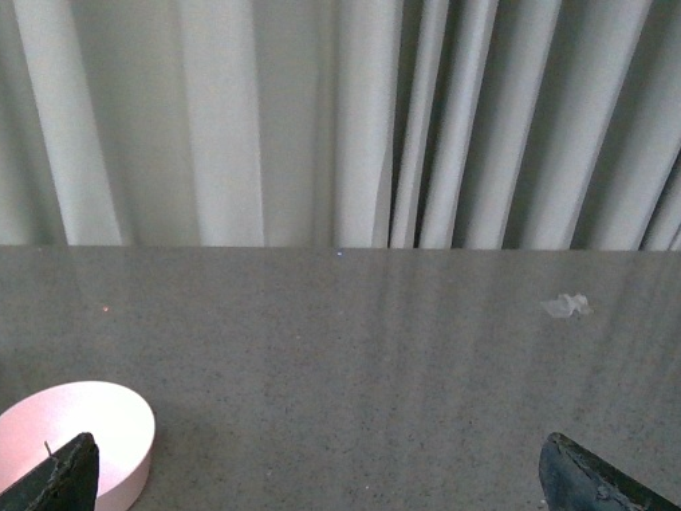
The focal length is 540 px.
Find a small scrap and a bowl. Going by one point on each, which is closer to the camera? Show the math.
Small scrap: pixel (566, 306), depth ≈ 58.9 cm
Bowl: pixel (121, 425), depth ≈ 40.7 cm
Comparison: 40.7 < 58.9
Answer: bowl
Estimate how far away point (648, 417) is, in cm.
43.6
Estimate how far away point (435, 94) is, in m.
0.60
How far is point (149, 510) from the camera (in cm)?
36.3
